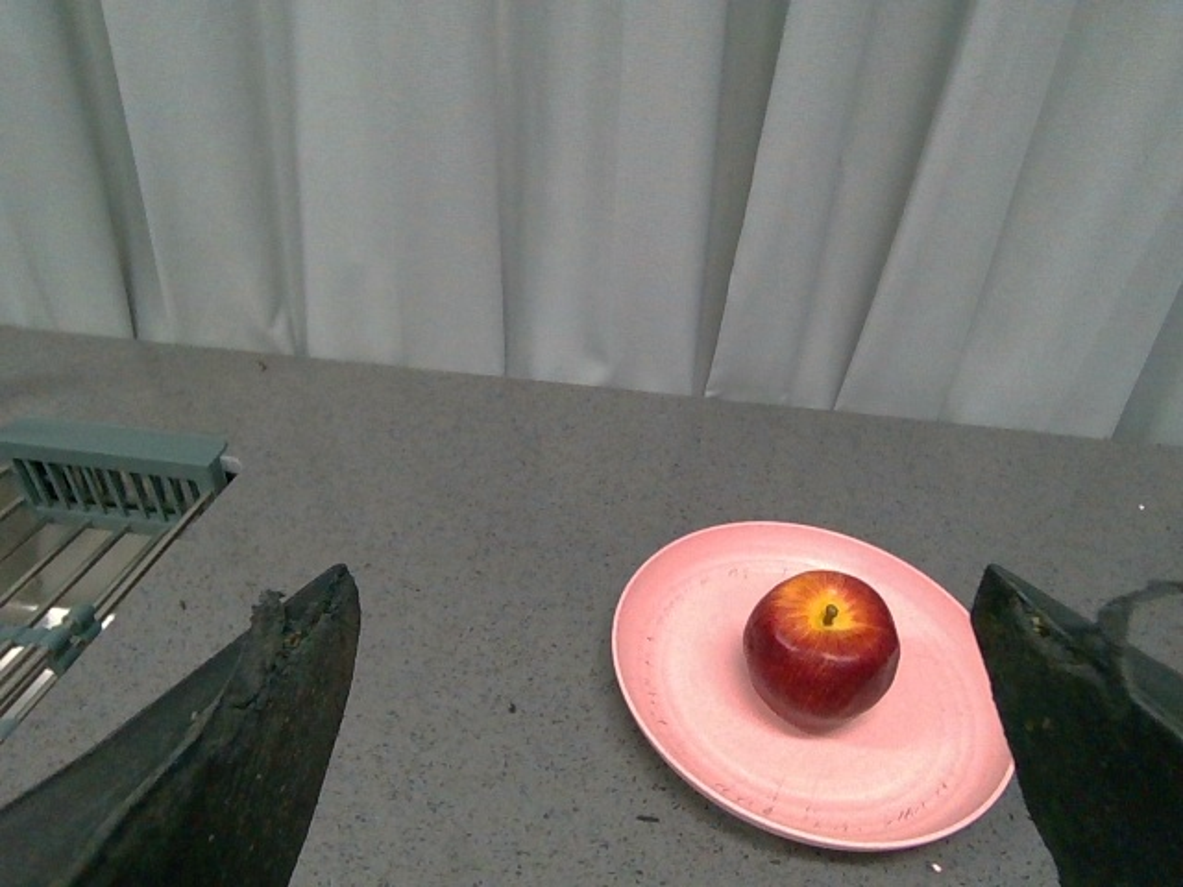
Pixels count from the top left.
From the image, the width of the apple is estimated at 3.2 inches.
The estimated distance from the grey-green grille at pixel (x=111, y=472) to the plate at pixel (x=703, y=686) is 20.6 inches.
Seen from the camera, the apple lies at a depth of 14.7 inches.
